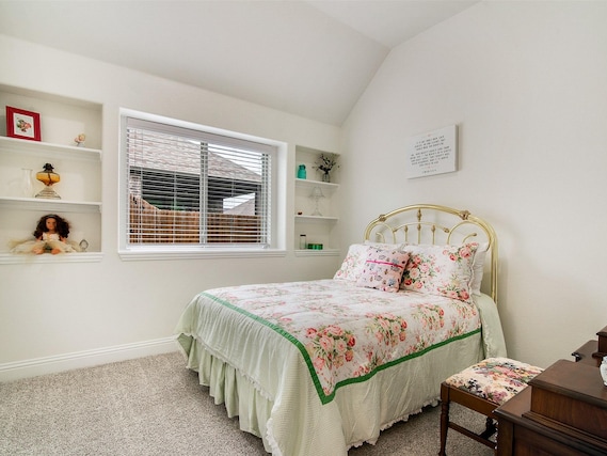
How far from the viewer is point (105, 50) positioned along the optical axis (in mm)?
2554

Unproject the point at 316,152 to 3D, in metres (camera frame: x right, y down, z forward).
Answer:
(0.16, -0.97, 4.12)

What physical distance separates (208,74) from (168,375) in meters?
2.62

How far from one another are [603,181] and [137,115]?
11.8ft

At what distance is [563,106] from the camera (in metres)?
2.28

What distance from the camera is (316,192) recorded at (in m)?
4.17

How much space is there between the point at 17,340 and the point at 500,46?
4307mm

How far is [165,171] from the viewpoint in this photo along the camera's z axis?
3.14 metres

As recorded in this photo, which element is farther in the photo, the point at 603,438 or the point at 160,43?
the point at 160,43

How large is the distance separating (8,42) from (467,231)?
3806 millimetres

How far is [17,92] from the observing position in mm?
2397

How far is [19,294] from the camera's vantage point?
2.32m

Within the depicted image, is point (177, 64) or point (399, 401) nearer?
point (399, 401)

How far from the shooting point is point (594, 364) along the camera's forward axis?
137 cm

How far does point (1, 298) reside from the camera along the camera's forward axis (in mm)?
2268

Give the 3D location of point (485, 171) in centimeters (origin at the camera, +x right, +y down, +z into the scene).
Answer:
(151, -47, 270)

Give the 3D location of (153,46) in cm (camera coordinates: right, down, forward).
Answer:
(-124, -150, 265)

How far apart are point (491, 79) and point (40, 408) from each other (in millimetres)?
3938

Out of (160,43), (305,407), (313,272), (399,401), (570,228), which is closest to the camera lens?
(305,407)

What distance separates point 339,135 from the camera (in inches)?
163

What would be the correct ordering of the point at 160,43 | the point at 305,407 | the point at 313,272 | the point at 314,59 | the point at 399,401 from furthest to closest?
1. the point at 313,272
2. the point at 314,59
3. the point at 160,43
4. the point at 399,401
5. the point at 305,407

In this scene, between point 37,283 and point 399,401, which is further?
point 37,283

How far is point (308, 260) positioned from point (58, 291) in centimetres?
242
